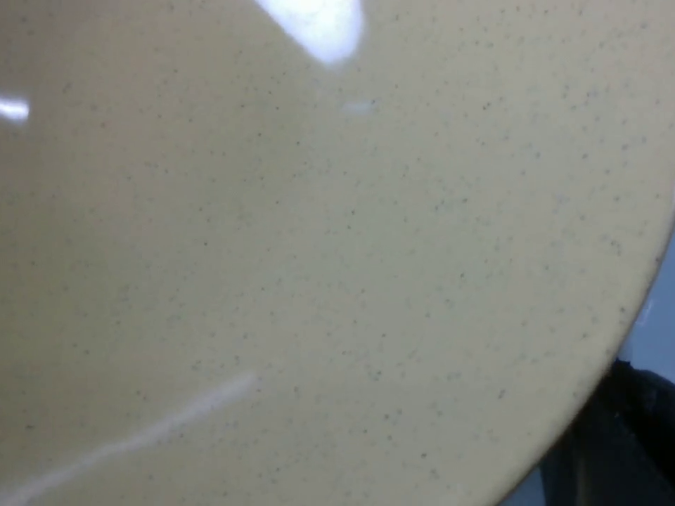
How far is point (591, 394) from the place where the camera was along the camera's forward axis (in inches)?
3.74

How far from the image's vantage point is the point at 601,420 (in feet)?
0.315

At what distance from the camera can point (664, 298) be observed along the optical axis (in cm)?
19.5

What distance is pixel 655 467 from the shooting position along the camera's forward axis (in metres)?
0.088

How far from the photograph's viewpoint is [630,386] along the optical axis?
4.17 inches

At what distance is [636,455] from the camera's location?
0.089 metres
